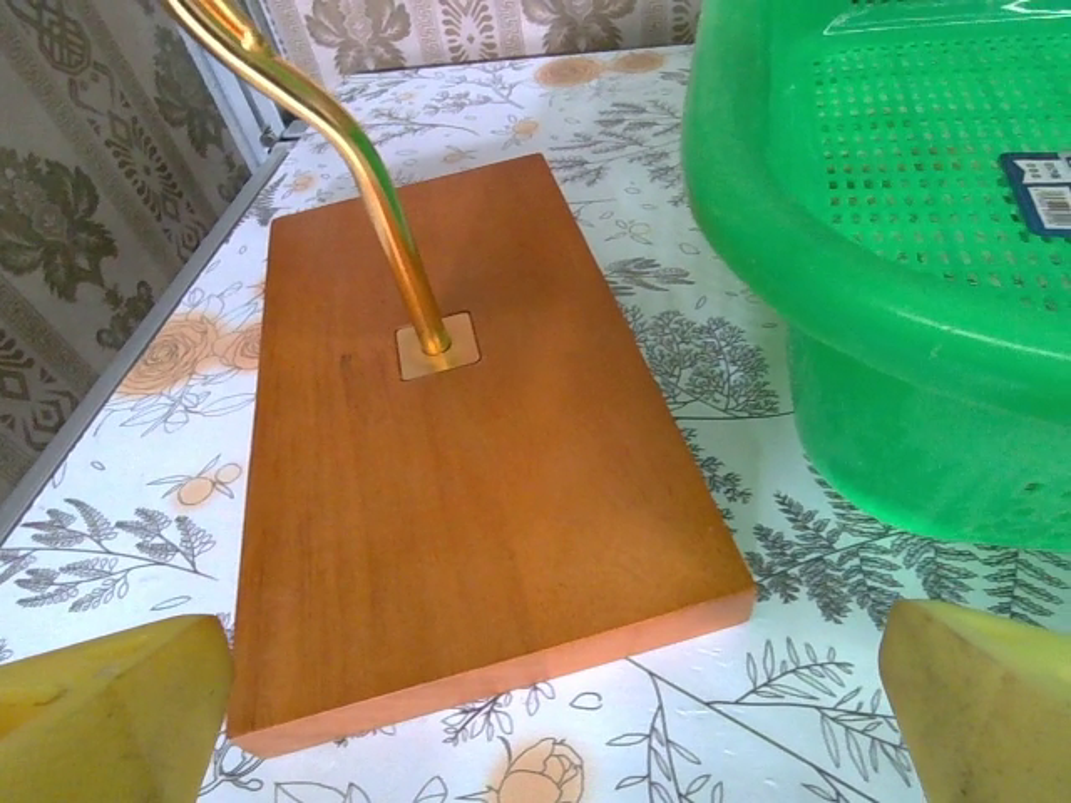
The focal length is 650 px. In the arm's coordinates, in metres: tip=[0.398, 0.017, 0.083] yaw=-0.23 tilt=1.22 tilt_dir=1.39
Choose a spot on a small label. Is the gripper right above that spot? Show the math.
Small label: at (1040, 176)
Going straight down, the gripper lands at: (590, 769)
Gap right in the image: about 0.181 m
Gap up in the image: about 0.189 m
Image right, in the arm's axes = (cos(yaw), sin(yaw)) = (cos(-0.23), sin(-0.23)) = (0.974, -0.228)
Image up, in the arm's axes = (-sin(yaw), cos(yaw)) = (0.228, 0.974)
Move = gap right * image right + gap up * image up = 0.181 * (0.974, -0.228) + 0.189 * (0.228, 0.974) = (0.219, 0.143) m
Goal = tip + move = (0.398, 0.017) + (0.219, 0.143) = (0.617, 0.160) m
Distance to move = sqrt(0.219^2 + 0.143^2) = 0.262 m
Lined up (within 0.02 m)? 0.262 >= 0.02, so no
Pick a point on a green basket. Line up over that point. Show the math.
Green basket: at (849, 124)
Going straight down, the gripper lands at: (590, 769)
Gap right in the image: about 0.129 m
Gap up in the image: about 0.247 m
Image right, in the arm's axes = (cos(yaw), sin(yaw)) = (cos(-0.23), sin(-0.23)) = (0.974, -0.228)
Image up, in the arm's axes = (-sin(yaw), cos(yaw)) = (0.228, 0.974)
Move = gap right * image right + gap up * image up = 0.129 * (0.974, -0.228) + 0.247 * (0.228, 0.974) = (0.182, 0.211) m
Goal = tip + move = (0.398, 0.017) + (0.182, 0.211) = (0.580, 0.228) m
Distance to move = sqrt(0.182^2 + 0.211^2) = 0.279 m
Lined up before the move (within 0.02 m)? 0.279 >= 0.02, so no
